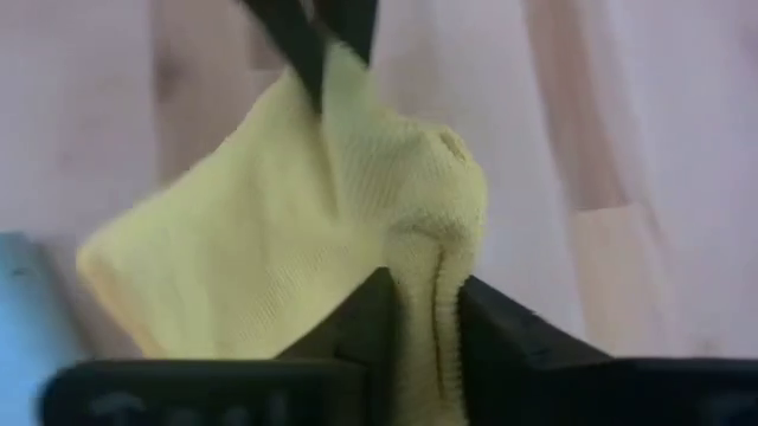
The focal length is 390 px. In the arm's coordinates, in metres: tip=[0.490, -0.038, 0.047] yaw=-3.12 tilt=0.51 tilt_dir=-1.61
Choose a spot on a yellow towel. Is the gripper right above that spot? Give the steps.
Yellow towel: at (432, 266)
Going straight down, the gripper lands at: (416, 279)
Error right in the picture ≈ 0.002 m
Error up in the picture ≈ 0.004 m
Picture right, in the arm's axes = (cos(yaw), sin(yaw)) = (cos(-3.12), sin(-3.12)) = (-1.000, -0.022)
Picture up, in the arm's axes = (-sin(yaw), cos(yaw)) = (0.022, -1.000)
Move = error right × picture right + error up × picture up = 0.002 × (-1.000, -0.022) + 0.004 × (0.022, -1.000) = (-0.002, -0.004) m
Goal = tip + move = (0.490, -0.038) + (-0.002, -0.004) = (0.488, -0.042) m
Length of the move = √((-0.002)² + (-0.004)²) = 0.004 m
Lined up (within 0.02 m)? 0.004 < 0.02, so yes
